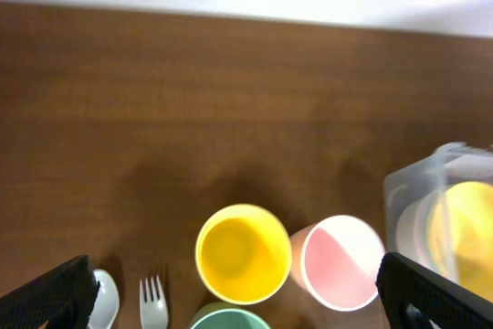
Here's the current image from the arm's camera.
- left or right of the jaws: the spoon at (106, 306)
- left
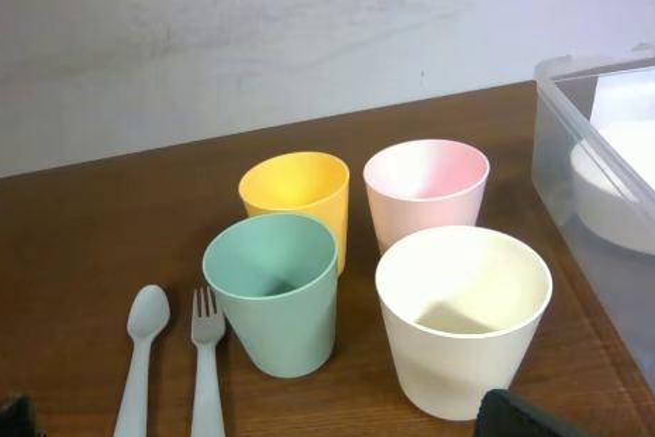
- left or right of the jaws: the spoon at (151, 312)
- left
